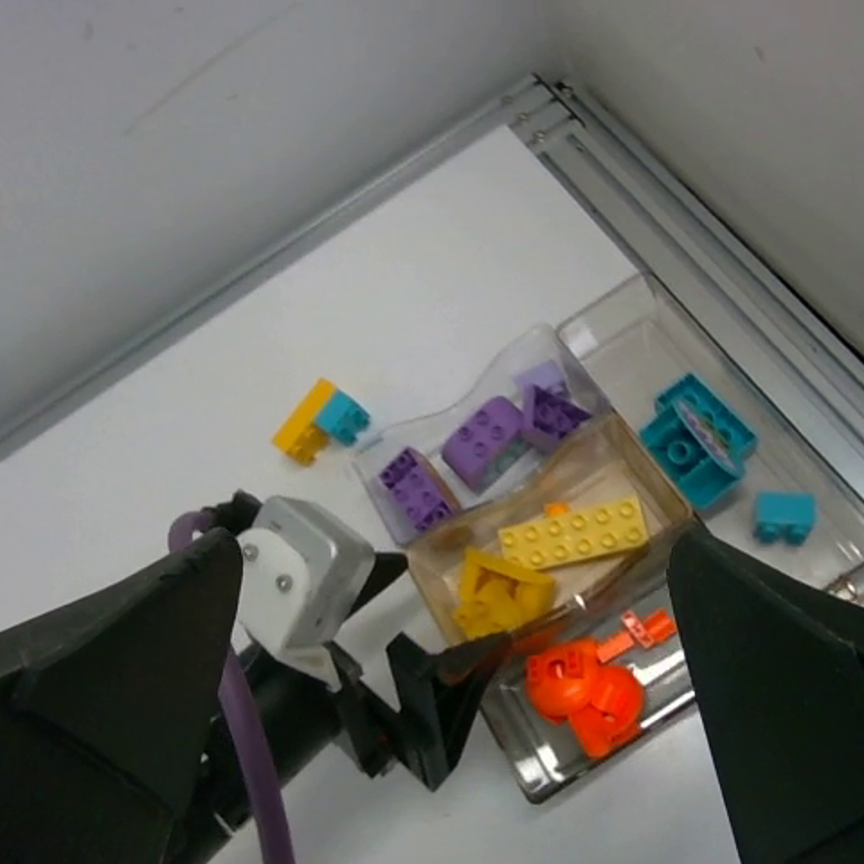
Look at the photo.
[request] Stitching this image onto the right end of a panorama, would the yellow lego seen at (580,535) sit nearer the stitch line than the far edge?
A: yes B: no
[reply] B
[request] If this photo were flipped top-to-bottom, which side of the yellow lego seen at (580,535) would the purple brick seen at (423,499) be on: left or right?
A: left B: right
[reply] A
